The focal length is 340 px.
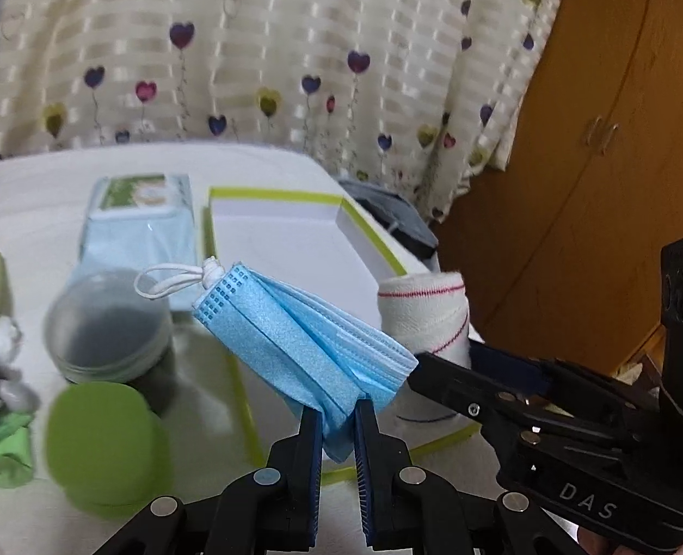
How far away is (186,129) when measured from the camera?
642 mm

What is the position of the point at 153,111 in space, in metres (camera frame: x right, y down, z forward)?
(-0.388, -0.368, 0.568)

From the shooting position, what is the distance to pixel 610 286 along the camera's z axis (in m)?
0.651

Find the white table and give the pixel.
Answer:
(36, 193)

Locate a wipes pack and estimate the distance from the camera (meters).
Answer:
(140,215), 0.184 meters

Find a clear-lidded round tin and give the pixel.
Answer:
[110,330]

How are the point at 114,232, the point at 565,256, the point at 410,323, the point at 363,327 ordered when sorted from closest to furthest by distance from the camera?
the point at 363,327, the point at 410,323, the point at 114,232, the point at 565,256

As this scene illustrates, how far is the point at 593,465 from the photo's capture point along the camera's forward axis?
0.218 feet

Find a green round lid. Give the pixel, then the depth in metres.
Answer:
(104, 444), 0.087 metres

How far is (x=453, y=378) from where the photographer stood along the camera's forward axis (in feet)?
0.419

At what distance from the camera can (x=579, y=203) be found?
2.357ft

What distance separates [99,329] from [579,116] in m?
1.050

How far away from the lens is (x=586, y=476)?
6.2 centimetres

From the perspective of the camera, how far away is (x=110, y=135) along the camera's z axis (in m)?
0.522

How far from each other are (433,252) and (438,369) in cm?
62.7

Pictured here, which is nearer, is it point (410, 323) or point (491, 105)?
point (410, 323)

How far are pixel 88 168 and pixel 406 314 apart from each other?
0.462 meters

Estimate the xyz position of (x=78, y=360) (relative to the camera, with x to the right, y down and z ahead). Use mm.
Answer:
(-116, 32, 111)

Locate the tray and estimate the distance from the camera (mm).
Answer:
(281,237), 328 mm

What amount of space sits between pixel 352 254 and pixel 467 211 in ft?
2.699

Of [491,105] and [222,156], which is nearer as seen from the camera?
[222,156]

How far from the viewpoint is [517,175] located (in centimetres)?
87.4
